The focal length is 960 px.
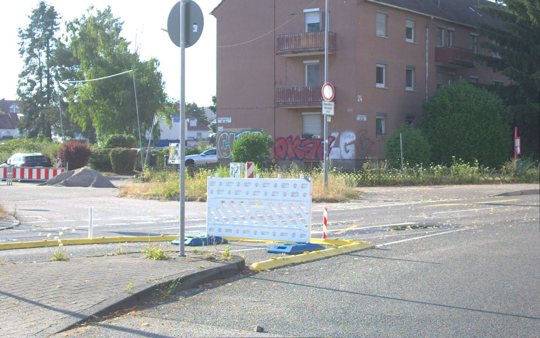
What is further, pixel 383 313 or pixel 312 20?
pixel 312 20

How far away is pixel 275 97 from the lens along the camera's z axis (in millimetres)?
53630

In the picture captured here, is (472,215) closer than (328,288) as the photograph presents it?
No

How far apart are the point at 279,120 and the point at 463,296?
43.7 metres

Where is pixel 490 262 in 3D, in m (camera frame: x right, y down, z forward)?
(3.05, 1.32, 13.21)

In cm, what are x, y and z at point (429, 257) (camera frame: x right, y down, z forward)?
(229, 130, 1369)

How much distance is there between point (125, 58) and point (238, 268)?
219 ft

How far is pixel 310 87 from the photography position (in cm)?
5103

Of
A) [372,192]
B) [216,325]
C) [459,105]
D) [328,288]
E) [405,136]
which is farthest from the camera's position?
[459,105]

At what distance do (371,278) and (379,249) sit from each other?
135 inches

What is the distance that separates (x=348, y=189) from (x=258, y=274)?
798 inches

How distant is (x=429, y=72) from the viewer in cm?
5615

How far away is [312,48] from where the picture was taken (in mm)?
50888

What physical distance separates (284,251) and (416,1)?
4421cm

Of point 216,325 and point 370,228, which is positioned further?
point 370,228

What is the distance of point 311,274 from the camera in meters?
11.5

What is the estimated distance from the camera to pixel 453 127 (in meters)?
51.1

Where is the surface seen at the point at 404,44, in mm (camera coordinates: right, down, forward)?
(7590, -6673, 53697)

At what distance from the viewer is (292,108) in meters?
53.0

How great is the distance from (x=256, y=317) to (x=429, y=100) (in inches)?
1917

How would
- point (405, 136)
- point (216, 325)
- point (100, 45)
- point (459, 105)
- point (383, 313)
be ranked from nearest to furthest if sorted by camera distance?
point (216, 325) → point (383, 313) → point (405, 136) → point (459, 105) → point (100, 45)

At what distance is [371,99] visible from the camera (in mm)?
50934

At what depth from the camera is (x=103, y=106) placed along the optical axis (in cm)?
7596
